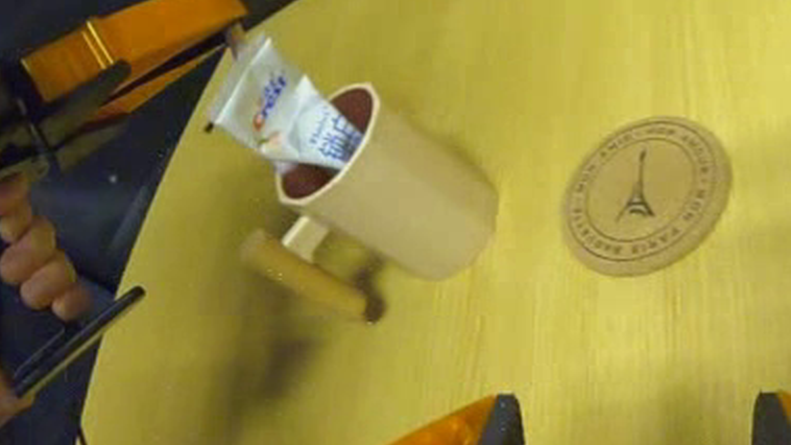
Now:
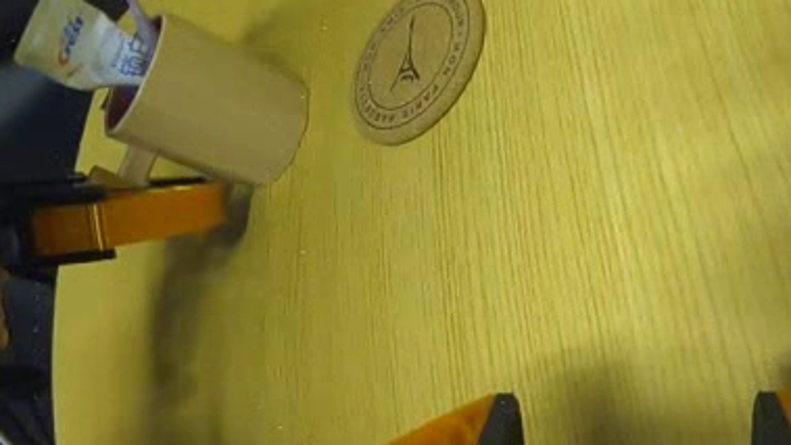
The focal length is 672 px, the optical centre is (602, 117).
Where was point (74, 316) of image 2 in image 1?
[143, 341]
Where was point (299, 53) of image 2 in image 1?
[484, 147]
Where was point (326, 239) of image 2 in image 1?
[512, 352]
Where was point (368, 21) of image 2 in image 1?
[583, 139]
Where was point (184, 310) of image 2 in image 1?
[297, 379]
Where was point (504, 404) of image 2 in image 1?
on the gripper
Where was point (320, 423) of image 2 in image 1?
out of view
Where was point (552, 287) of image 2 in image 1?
out of view
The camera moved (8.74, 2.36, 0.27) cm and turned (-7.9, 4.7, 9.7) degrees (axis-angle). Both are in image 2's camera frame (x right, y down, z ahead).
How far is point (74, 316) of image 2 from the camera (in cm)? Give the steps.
Match in image 1: (143, 341)
Lens distortion: too large to triangulate
Estimated depth ~ 53.1 cm
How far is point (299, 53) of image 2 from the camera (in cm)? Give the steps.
Match in image 1: (484, 147)
Lens distortion: too large to triangulate
Estimated depth ~ 40.4 cm
